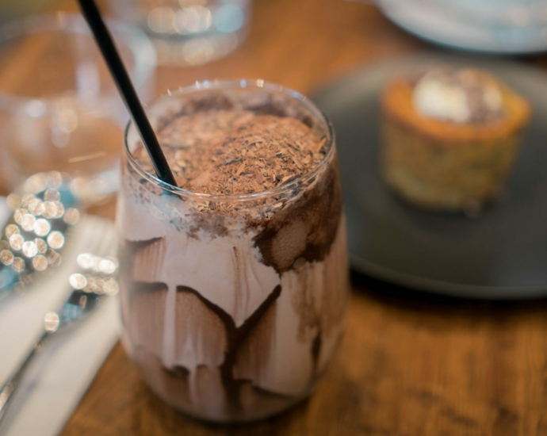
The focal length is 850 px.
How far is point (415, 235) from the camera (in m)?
0.441
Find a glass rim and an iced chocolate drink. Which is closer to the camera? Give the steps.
Glass rim: pixel (238, 86), depth ≈ 32.3 cm
Iced chocolate drink: pixel (234, 252), depth ≈ 27.3 cm
Compare the depths: 27.3 < 32.3
Answer: iced chocolate drink
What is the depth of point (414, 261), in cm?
41.7
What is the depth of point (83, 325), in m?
0.357
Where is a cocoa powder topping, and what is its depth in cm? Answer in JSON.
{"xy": [235, 149], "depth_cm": 28.8}
